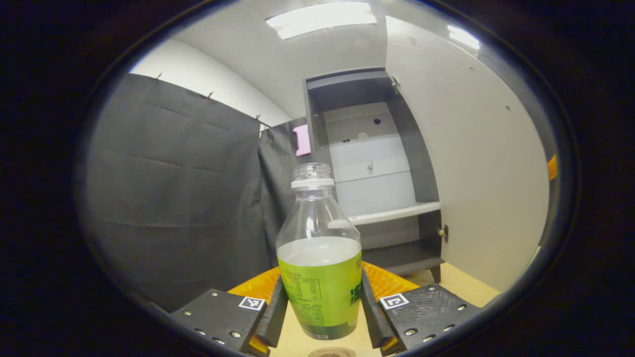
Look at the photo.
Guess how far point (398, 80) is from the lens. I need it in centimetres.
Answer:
44.8 centimeters
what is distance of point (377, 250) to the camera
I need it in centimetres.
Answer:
65.2 centimeters
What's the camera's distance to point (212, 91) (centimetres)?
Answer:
102.2 centimeters
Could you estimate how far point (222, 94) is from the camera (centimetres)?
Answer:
146.8 centimeters
